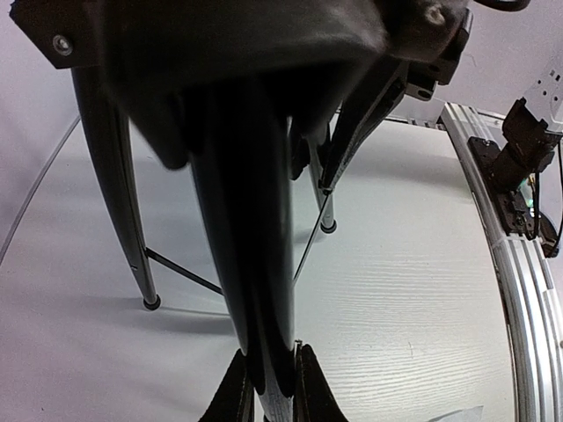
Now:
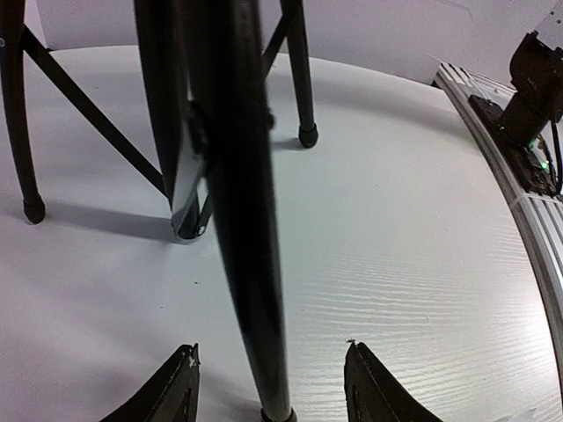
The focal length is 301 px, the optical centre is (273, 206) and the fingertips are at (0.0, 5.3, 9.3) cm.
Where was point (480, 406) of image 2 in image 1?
[444, 403]
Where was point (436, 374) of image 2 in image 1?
[414, 381]
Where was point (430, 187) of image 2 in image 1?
[423, 244]
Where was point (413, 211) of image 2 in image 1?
[408, 267]
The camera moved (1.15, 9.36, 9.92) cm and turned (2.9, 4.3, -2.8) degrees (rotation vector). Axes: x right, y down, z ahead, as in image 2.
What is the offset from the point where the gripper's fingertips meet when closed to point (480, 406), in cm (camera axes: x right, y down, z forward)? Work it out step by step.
Match in image 1: (444, 403)
Lens distortion: noticeable, but triangulation still works here
Corrected for the turn = (444, 403) rotated by (-2.9, -4.3, 2.8) degrees = (411, 425)
Parallax in x = 411 − 480 = -69 px
Pixels from centre = 411 − 273 = 138 px
Depth = (focal length × move right − pixels from centre × move ahead) / parallax = (301 × 1.15 − 138 × 9.92) / (-69) = (346.15 − 1368.96) / (-69) = -1022.81 / (-69) = 14.8 cm
Right of the camera ≈ 15.2 cm
Down from the camera ≈ 14.7 cm
Offset = (right, down, depth) − fingertips = (15.2, 14.7, 14.8) − (0.0, 5.3, 9.3) = (15.2, 9.4, 5.5) cm
If I closed now, would that point be between the fingertips? no
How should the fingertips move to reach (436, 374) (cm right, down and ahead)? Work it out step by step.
Match in image 1: (414, 381)
Lens distortion: too large to triangulate
Depth ≈ 16.1 cm
Right of the camera ≈ 11.1 cm
Down from the camera ≈ 11.4 cm
Offset = (right, down, depth) − fingertips = (11.1, 11.4, 16.1) − (0.0, 5.3, 9.3) = (11.1, 6.1, 6.8) cm
If I closed now, would that point be between the fingertips? no
